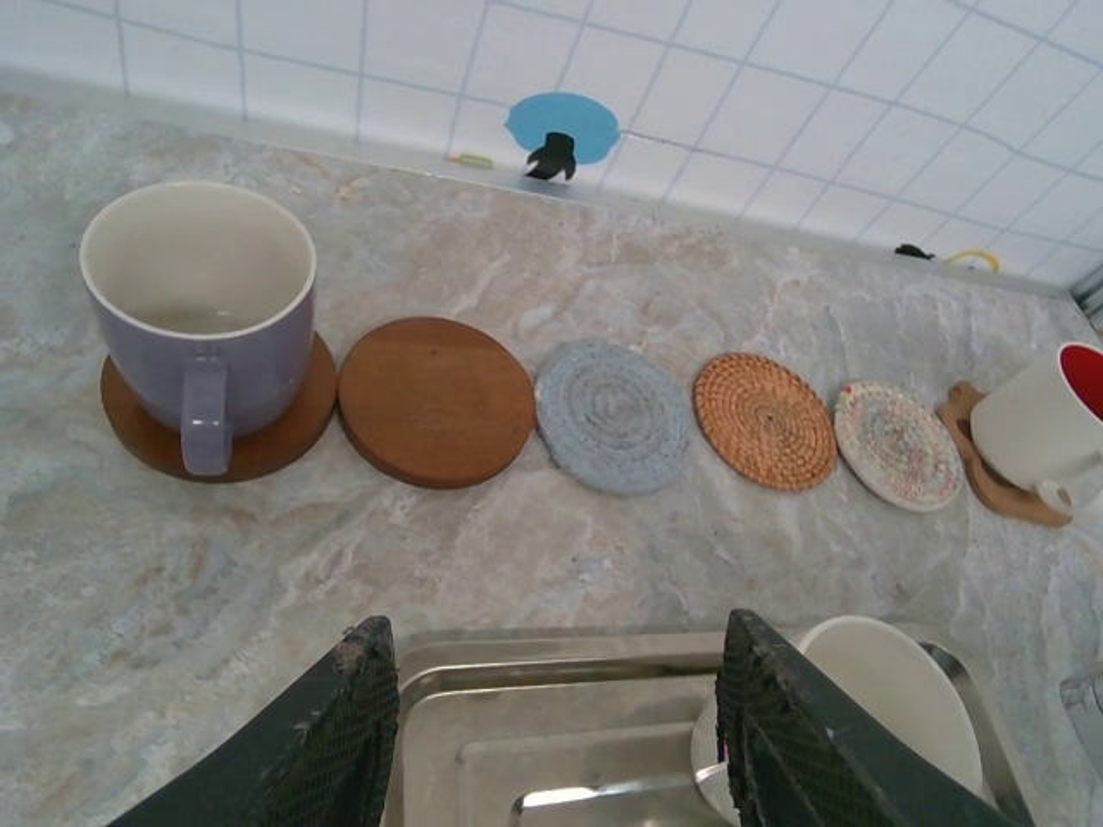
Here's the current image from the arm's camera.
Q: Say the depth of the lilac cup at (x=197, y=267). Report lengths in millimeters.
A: Looks like 317 millimeters.
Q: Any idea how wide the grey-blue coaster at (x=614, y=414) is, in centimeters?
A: Something like 9.8 centimeters.
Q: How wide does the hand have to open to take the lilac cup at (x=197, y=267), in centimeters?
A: I'd put it at 9.4 centimeters.
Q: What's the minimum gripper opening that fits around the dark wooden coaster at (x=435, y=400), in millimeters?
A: Something like 108 millimeters.
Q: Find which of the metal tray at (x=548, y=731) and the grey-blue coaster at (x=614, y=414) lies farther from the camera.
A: I'd go with the grey-blue coaster.
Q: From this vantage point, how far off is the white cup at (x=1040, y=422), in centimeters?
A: 45.3 centimeters.
